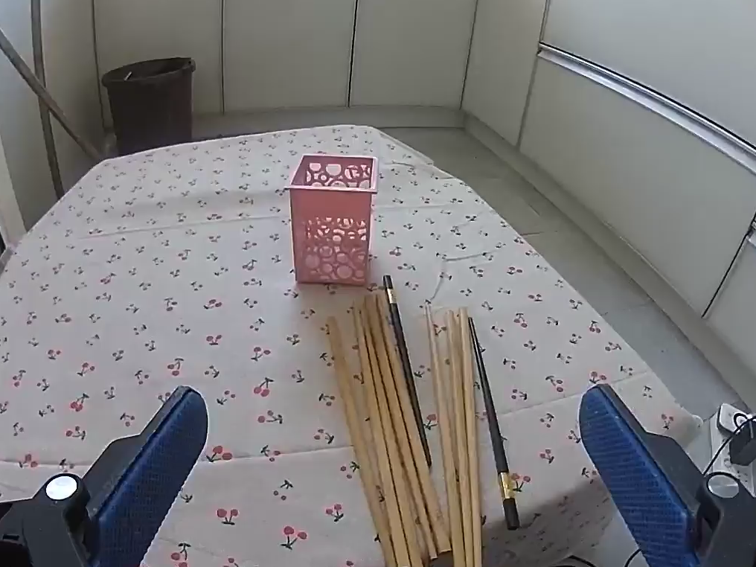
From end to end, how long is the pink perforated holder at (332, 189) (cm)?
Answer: About 12.2 cm.
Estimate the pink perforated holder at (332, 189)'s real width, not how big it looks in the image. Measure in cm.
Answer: About 6.8 cm.
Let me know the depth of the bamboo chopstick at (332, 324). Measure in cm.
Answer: About 38.6 cm.
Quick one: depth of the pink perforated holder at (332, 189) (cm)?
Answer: About 36.8 cm.
